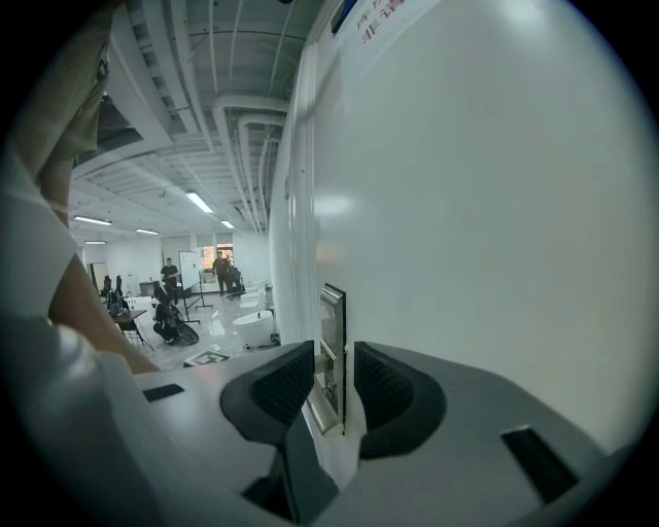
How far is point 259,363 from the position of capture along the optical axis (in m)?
0.070

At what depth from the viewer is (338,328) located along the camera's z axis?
213 mm

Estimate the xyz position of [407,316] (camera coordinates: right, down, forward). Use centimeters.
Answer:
(5.8, 3.6, 11.1)

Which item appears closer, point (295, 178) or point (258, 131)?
point (295, 178)

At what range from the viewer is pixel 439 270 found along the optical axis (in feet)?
0.280

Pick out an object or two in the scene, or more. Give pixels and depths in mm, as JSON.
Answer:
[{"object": "lever handle", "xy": [320, 407], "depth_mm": 150}]

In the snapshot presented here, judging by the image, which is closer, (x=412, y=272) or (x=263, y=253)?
(x=412, y=272)

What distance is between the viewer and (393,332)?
12.5 centimetres

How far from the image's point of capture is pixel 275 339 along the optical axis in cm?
252.9

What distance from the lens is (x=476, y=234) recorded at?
62 millimetres

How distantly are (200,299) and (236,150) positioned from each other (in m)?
4.090

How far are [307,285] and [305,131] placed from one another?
0.383m

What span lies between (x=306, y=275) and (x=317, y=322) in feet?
0.356

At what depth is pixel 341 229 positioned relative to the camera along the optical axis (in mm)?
203

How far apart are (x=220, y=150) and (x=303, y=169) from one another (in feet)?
5.875

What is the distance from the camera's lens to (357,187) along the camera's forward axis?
159 mm

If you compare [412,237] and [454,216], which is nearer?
[454,216]

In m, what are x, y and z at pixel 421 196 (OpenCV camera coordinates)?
(0.060, -0.049, 0.091)
